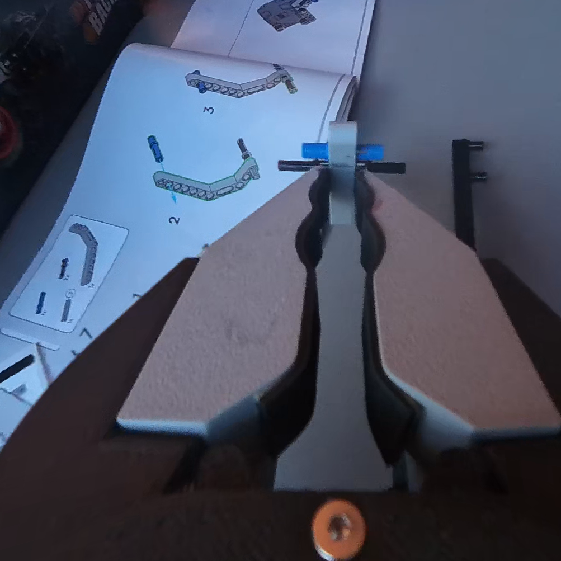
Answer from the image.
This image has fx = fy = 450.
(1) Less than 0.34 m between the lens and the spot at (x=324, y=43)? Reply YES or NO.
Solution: YES
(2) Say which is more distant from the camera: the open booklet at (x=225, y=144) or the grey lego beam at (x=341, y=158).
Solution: open booklet
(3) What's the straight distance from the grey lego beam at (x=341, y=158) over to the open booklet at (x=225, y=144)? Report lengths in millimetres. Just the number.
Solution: 118
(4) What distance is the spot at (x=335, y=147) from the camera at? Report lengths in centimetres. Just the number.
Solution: 12.2
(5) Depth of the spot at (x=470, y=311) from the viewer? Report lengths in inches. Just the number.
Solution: 3.1
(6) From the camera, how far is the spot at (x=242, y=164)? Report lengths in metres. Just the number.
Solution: 0.226
